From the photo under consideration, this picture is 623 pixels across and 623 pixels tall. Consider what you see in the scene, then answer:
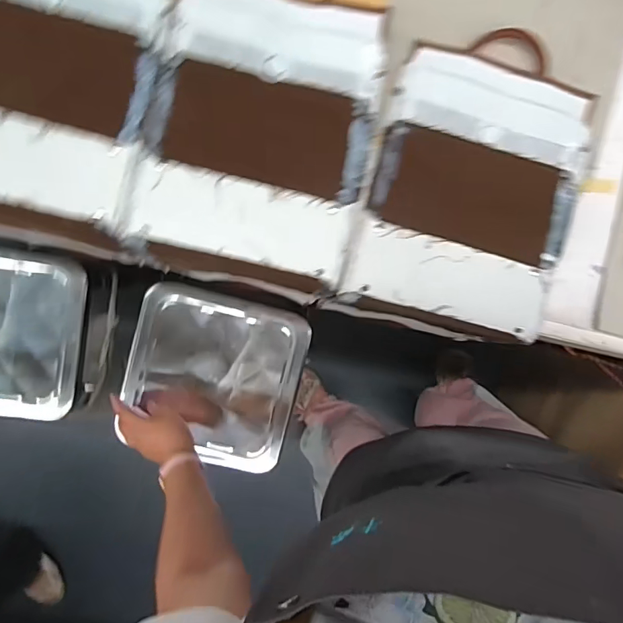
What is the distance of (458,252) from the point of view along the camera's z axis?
0.545 m

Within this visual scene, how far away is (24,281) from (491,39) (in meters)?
0.788

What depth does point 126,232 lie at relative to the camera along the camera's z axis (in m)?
0.497

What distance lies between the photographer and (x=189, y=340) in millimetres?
762

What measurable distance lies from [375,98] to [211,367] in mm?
491

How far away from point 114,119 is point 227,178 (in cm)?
13.8

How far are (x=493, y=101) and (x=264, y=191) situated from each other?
299 millimetres

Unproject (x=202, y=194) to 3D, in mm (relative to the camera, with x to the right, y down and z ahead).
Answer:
(-123, -132, 505)

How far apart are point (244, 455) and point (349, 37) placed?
2.077 feet

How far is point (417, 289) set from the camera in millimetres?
539

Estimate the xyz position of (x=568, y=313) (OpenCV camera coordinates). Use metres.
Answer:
(0.320, 0.003, 0.565)

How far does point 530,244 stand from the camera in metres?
0.557

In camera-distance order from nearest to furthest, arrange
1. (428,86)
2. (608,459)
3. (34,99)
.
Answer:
(34,99)
(428,86)
(608,459)

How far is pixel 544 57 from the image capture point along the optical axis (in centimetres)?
55.0

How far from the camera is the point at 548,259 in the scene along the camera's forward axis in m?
0.556

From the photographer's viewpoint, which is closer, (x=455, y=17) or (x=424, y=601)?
(x=424, y=601)

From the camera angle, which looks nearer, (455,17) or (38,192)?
(38,192)

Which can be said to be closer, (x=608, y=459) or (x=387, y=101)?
(x=387, y=101)

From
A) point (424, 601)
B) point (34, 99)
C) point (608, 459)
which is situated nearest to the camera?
point (424, 601)

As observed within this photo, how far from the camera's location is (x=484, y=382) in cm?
122.1

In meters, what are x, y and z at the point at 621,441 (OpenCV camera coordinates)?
(0.585, 0.246, 0.854)

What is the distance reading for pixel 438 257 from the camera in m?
0.536

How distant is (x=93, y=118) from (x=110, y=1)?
0.132 meters
